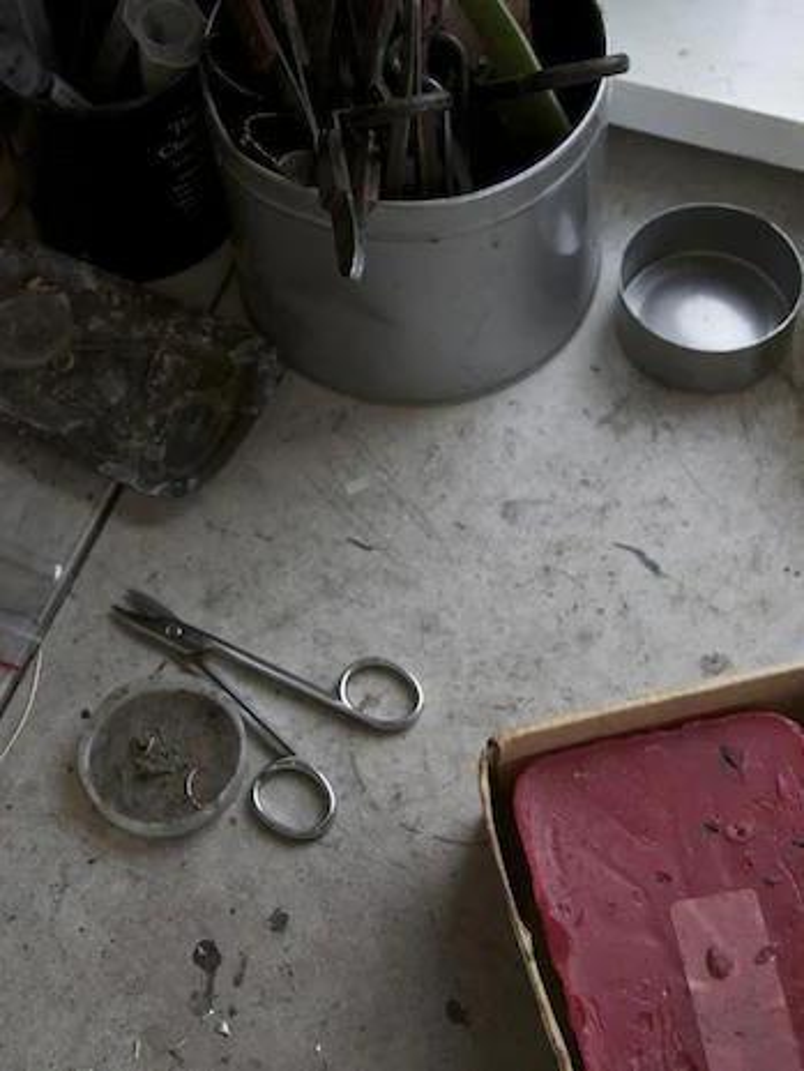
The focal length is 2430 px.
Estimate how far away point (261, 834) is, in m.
0.776
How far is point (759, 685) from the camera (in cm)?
72.2
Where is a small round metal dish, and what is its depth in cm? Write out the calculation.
Pixel: (708, 298)
Endpoints: (664, 383), (754, 213)
Size in the image = sqrt((754 - 664)^2 + (383 - 213)^2) = 192 px
True size: about 6.9 cm
Depth = focal length * true size / size in the image = 2430 * 6.9 / 192 = 87.3 cm
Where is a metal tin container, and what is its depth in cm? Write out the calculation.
Pixel: (425, 272)
Endpoints: (245, 291), (600, 254)
Size in the image = sqrt((600 - 245)^2 + (291 - 254)^2) = 357 px
True size: about 11.9 cm
Depth = focal length * true size / size in the image = 2430 * 11.9 / 357 = 81.0 cm
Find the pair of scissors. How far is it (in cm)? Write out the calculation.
Pixel: (284, 754)
Endpoints: (125, 602), (402, 731)
Size in the image = sqrt((402 - 125)^2 + (731 - 602)^2) = 306 px
True size: about 10.1 cm
Depth = focal length * true size / size in the image = 2430 * 10.1 / 306 = 80.2 cm
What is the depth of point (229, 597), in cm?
81.7
